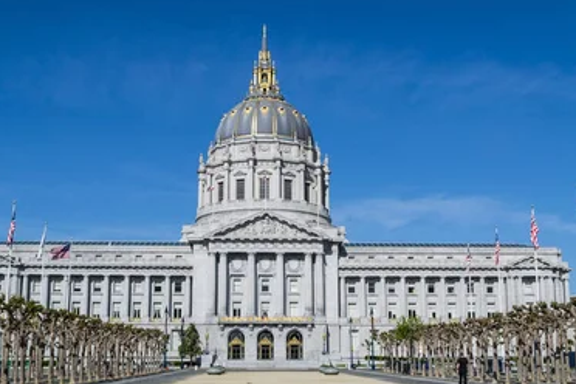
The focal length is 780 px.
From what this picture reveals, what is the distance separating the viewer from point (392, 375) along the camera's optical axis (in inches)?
3030

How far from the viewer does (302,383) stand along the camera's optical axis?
193 ft

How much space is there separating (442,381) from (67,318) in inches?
1189

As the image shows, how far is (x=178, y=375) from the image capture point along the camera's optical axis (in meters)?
79.2

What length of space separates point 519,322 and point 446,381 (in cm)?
780

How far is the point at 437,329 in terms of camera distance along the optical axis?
3094 inches

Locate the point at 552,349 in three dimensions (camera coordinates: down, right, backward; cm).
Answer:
(1324, 2220, -6589)

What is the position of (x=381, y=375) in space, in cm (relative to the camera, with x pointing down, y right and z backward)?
(1814, 924, -7708)

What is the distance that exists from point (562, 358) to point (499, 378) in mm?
14779

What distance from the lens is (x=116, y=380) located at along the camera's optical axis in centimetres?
6900

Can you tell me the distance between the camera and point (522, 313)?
6032 centimetres

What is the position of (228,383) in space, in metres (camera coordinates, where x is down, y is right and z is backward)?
(14.49, -4.52, -58.93)

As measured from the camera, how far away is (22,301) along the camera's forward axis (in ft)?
168

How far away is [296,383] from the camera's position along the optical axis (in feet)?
193

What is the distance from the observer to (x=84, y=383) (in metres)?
62.0
